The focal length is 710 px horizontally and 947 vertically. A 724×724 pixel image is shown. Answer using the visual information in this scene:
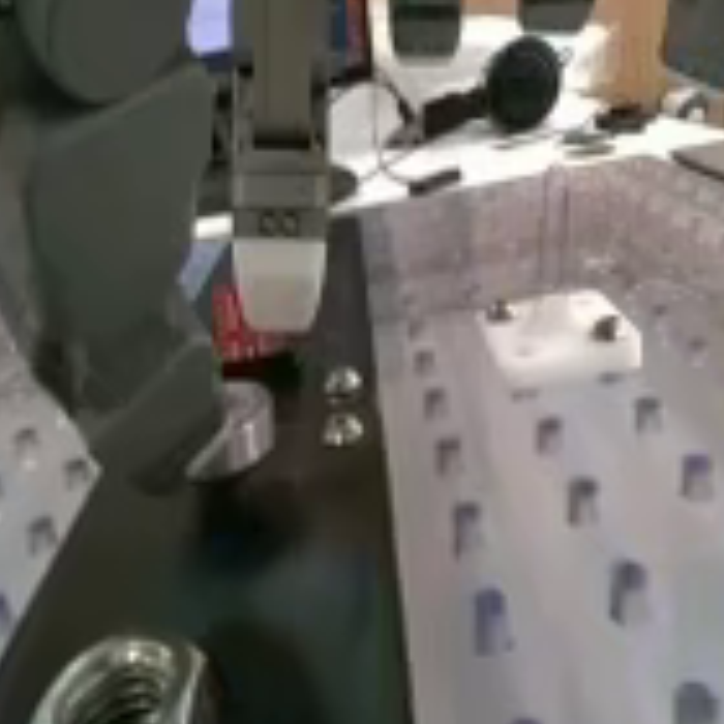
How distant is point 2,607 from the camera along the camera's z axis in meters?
0.151

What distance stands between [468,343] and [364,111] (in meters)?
0.944

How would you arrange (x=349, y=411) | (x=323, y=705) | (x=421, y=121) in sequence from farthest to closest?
(x=421, y=121)
(x=349, y=411)
(x=323, y=705)

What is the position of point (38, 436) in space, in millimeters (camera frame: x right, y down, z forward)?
(-98, 17, 219)

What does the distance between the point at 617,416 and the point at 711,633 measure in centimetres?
6.2

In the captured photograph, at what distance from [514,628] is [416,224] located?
25.2cm

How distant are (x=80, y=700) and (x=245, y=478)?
73 millimetres

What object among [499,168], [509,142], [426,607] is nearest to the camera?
[426,607]

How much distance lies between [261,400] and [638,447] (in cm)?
8.4

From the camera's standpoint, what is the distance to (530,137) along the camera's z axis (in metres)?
0.913

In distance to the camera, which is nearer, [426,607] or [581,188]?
[426,607]

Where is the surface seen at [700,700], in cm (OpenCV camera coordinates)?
(4.8, 3.6, 10.2)

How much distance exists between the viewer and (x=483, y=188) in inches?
15.94

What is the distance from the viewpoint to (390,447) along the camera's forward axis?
0.582 ft

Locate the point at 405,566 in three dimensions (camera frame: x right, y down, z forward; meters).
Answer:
(0.009, 0.030, 0.140)

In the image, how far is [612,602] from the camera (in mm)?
122

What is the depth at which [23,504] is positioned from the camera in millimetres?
186

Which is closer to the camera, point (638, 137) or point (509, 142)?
point (638, 137)

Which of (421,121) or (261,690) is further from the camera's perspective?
(421,121)

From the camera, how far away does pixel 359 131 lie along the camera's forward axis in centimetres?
113.3

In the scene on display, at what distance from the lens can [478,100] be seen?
1024 millimetres

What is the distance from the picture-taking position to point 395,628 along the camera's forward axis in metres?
0.112

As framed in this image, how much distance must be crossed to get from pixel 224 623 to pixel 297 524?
0.079 feet
